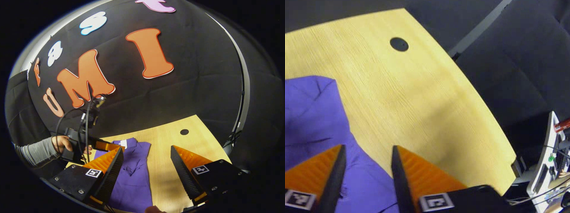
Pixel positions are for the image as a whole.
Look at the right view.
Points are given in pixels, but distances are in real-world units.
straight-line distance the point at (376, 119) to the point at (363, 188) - 16 centimetres.
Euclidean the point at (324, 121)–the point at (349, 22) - 31 centimetres.
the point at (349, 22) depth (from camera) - 39 centimetres.
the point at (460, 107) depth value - 48 centimetres.
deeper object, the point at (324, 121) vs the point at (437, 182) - The point at (324, 121).
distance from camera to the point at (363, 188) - 29 centimetres.
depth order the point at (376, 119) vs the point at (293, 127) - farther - The point at (376, 119).
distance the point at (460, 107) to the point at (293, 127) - 40 centimetres.
